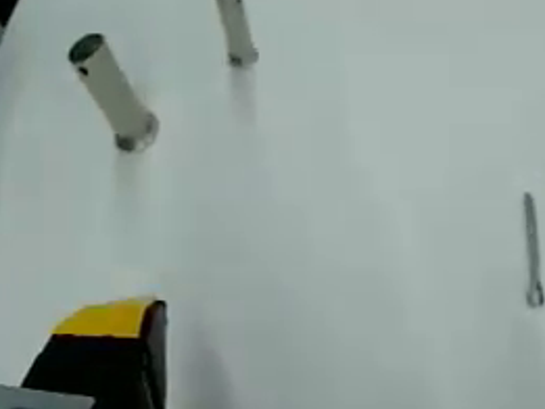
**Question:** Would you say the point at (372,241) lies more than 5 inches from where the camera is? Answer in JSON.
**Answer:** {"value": true}

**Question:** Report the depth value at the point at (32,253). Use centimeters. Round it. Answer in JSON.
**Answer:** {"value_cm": 21}

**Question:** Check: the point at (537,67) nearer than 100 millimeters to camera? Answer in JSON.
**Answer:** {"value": false}

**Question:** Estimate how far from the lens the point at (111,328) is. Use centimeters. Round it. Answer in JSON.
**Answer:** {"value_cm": 10}

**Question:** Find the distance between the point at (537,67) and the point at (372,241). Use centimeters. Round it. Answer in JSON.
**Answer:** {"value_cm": 14}

